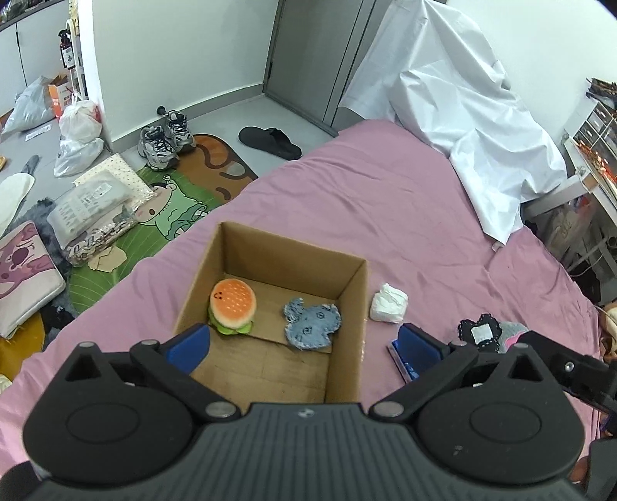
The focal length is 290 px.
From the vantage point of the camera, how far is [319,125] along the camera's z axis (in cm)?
135.9

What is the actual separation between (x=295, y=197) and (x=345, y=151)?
6.74 inches

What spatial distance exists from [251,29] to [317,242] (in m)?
1.30

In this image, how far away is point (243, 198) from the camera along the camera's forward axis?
410mm

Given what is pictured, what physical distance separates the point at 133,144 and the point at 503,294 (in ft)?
4.52

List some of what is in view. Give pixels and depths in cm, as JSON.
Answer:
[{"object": "mauve-pink sheet", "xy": [386, 200], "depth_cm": 46.6}, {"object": "crumpled white sheet", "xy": [455, 96], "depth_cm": 61.8}, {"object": "open brown cardboard box", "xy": [353, 305], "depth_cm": 27.6}]

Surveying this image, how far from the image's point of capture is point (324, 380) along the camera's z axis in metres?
0.29

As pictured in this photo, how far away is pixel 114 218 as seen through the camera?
78.8cm

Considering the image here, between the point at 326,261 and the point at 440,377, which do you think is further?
the point at 326,261

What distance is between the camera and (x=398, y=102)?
0.61 metres

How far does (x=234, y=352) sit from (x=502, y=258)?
481 millimetres

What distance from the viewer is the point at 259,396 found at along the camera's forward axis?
0.880 ft

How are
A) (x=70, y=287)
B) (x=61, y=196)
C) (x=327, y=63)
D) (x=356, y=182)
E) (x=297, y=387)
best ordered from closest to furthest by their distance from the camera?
1. (x=297, y=387)
2. (x=356, y=182)
3. (x=70, y=287)
4. (x=61, y=196)
5. (x=327, y=63)

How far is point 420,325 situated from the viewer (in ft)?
1.14

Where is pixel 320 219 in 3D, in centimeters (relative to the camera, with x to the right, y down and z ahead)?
(2.2, -5.4, 41.0)

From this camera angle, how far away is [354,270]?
29.3cm

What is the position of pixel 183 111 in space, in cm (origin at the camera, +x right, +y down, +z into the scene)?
(-56.8, -68.5, 114.1)

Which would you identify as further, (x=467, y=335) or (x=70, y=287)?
(x=70, y=287)
